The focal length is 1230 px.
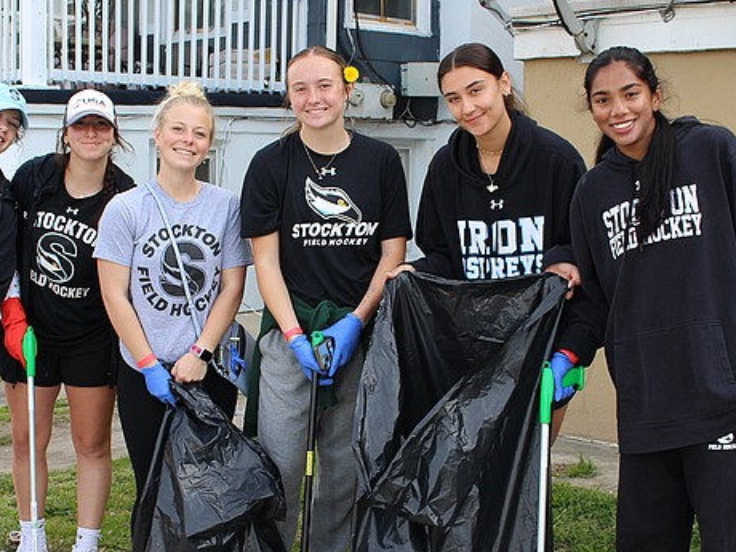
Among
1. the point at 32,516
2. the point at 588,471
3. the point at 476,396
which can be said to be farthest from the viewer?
the point at 588,471

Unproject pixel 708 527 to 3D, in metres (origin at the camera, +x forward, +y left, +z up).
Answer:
(3.20, -0.89, -0.66)

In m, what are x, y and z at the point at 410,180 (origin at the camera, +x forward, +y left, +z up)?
(11.42, -0.39, 0.89)

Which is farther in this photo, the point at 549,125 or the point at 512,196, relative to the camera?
the point at 549,125

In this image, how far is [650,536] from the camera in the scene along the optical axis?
3.36 metres

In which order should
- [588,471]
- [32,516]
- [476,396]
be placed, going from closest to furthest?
[476,396] < [32,516] < [588,471]

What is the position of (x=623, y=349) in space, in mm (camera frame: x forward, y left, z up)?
(3289, -681, -197)

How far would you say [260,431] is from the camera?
4.04 meters

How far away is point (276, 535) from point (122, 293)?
916mm

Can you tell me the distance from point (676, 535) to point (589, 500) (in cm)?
208

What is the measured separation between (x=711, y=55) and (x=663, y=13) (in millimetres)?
325

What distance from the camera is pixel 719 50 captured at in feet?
19.9

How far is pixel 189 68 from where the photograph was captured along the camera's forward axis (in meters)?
11.3

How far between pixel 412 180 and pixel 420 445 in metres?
8.07

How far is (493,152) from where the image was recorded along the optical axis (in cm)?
375

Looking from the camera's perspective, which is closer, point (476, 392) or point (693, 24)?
point (476, 392)

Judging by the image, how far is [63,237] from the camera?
420 cm

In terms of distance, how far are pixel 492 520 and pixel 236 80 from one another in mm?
8001

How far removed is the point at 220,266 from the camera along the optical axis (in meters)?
4.07

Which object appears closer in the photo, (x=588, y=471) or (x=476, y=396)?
(x=476, y=396)

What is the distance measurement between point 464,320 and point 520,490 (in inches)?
22.9

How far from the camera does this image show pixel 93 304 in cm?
422

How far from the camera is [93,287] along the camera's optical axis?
13.8ft
